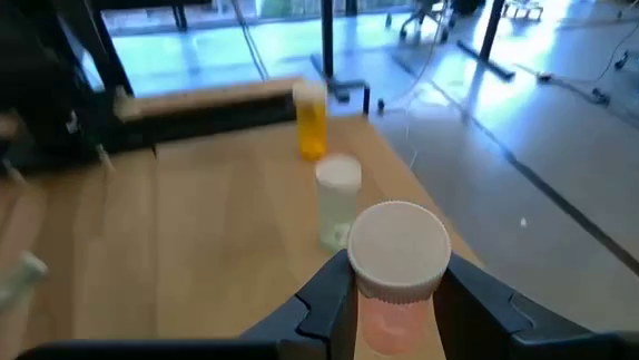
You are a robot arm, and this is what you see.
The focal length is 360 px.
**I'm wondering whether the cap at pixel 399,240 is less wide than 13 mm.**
Nope

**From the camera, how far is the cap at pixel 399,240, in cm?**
8.6 cm

